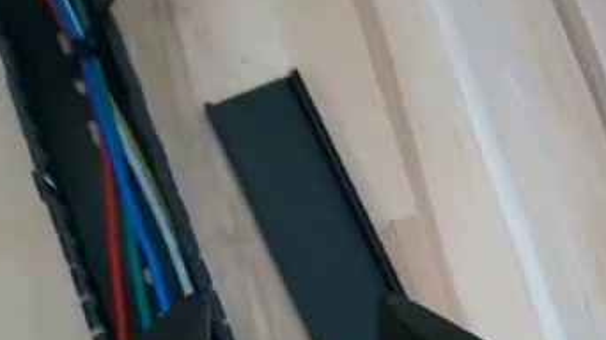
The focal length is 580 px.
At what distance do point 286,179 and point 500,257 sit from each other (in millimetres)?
116

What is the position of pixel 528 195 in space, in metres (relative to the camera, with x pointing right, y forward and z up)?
(0.117, 0.314, -0.014)

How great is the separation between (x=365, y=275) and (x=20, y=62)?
0.658ft

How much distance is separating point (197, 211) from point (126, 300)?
0.177ft

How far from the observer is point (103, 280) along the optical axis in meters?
0.259

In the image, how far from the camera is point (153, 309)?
0.259 meters

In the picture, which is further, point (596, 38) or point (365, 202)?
point (596, 38)

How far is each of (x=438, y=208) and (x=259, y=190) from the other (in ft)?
0.303

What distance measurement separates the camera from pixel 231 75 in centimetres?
30.2

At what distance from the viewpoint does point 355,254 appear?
28.7 cm

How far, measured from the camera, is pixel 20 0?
29.0cm

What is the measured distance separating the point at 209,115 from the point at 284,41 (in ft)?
0.190

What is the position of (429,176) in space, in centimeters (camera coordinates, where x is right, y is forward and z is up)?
(6.4, 30.7, -0.4)

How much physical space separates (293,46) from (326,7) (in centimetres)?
3.0

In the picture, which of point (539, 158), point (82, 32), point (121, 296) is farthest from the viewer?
point (539, 158)

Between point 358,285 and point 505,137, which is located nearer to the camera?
point 358,285

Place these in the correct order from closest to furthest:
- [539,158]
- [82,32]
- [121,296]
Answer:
1. [121,296]
2. [82,32]
3. [539,158]

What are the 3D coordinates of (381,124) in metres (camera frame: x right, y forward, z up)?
(0.040, 0.310, 0.023)

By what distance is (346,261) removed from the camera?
28.5 centimetres

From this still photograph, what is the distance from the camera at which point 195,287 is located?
266 millimetres

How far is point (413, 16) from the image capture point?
331 millimetres

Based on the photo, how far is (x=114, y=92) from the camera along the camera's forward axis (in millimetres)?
285

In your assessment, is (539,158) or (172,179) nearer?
(172,179)
